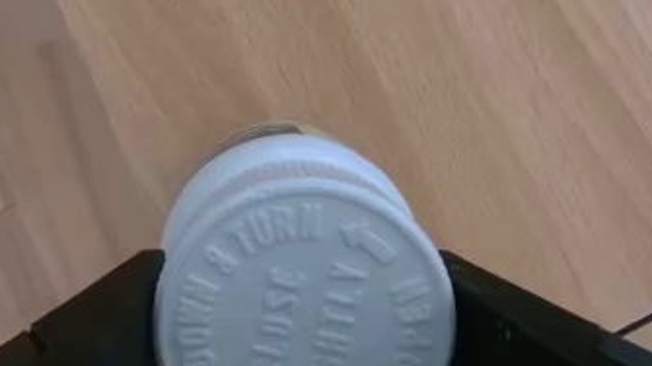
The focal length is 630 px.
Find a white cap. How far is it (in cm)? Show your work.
Position in the image: (304, 300)
Edge pixels: (156, 300), (452, 300)
Size in the image = 452 − 156 = 296 px
Physical size ≈ 4.2 cm
Depth = focal length × physical size ÷ size in the image = 630 × 4.2 ÷ 296 = 8.9 cm
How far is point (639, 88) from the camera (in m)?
0.20
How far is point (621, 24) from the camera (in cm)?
19.6
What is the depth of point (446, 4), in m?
0.20
